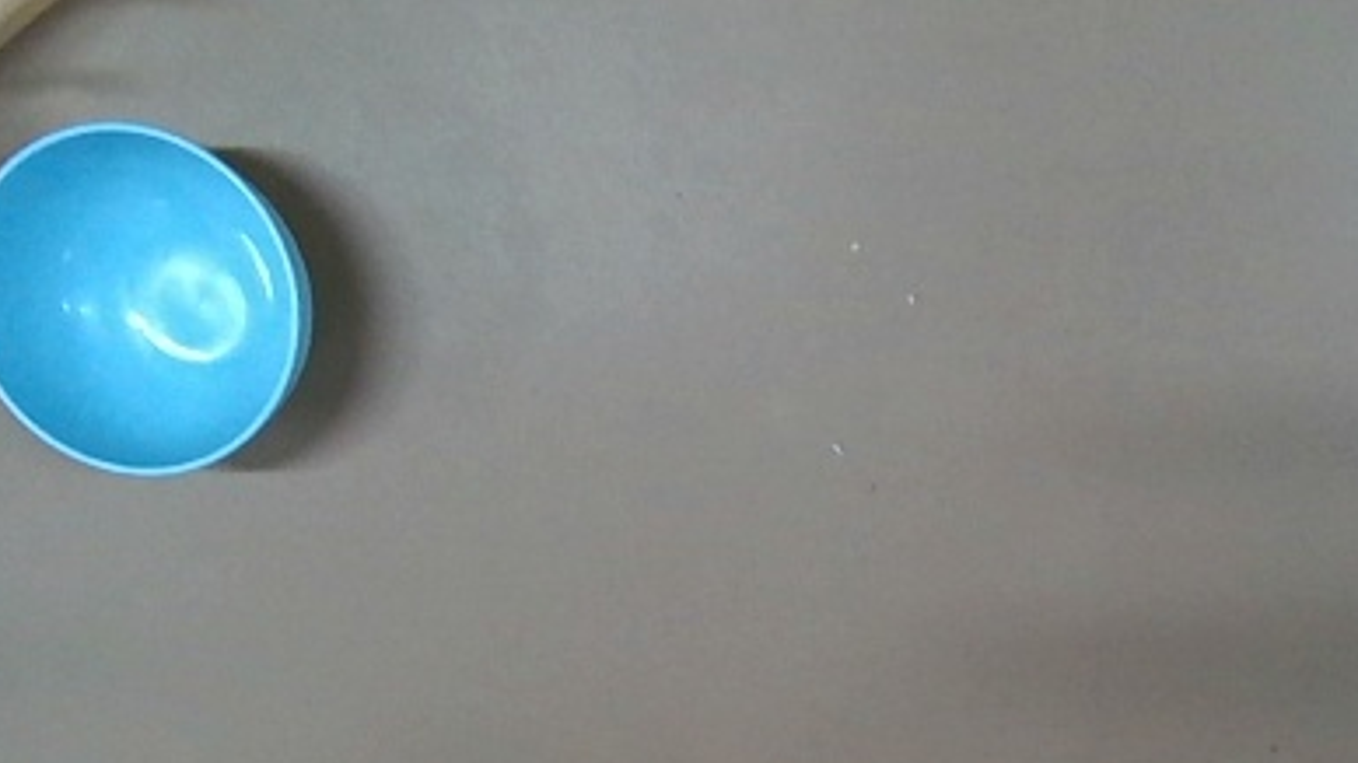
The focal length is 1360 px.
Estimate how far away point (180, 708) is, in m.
0.62
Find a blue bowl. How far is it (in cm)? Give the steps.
Pixel: (138, 292)
Opposite edges: (15, 414), (248, 182)
Size in the image = sqrt((248 - 15)^2 + (414 - 182)^2) = 329 px
Actual size: about 13.3 cm
Depth = focal length * actual size / size in the image = 1360 * 13.3 / 329 = 55.0 cm
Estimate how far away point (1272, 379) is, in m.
0.58
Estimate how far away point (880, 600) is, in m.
0.60
